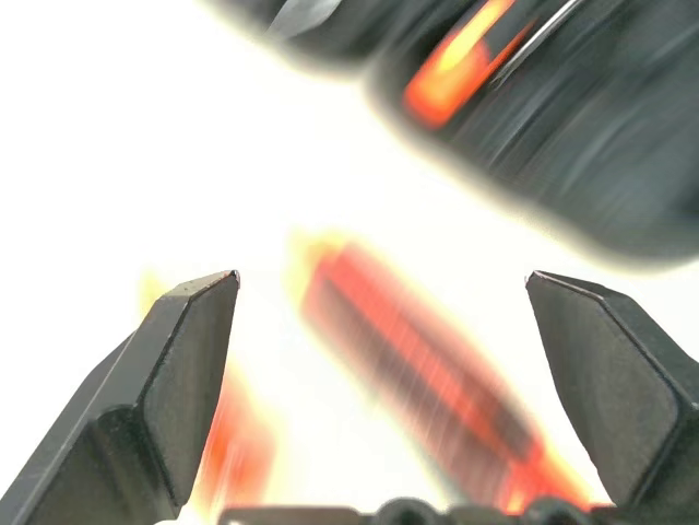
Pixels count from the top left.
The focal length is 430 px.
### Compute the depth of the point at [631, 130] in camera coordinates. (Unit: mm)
166

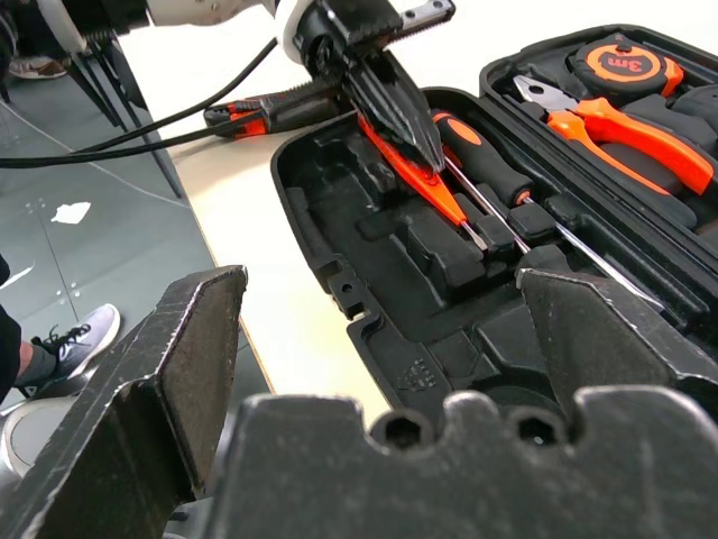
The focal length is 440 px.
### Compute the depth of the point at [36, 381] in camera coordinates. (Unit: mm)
996

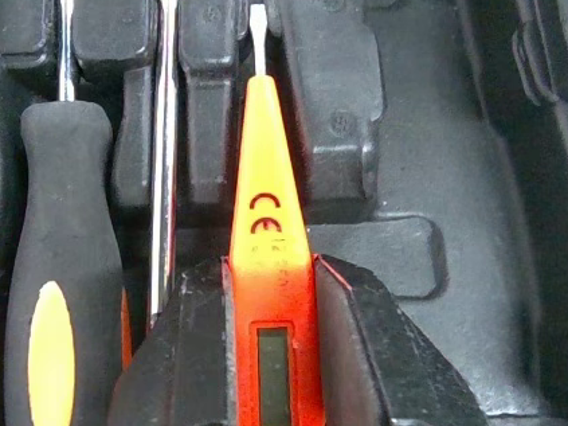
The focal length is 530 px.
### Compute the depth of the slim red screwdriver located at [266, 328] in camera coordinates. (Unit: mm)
90

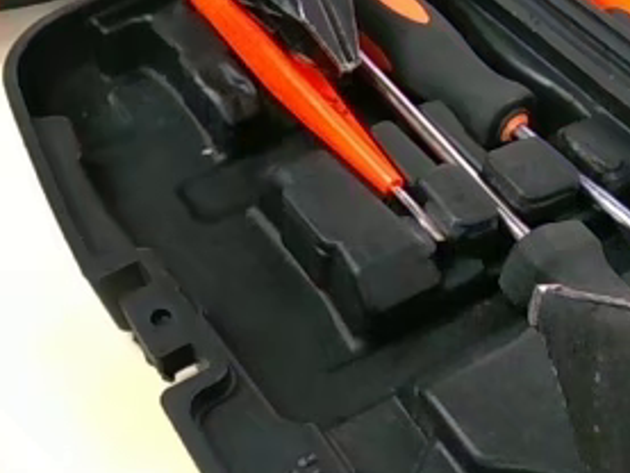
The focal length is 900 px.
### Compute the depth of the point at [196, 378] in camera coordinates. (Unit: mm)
188

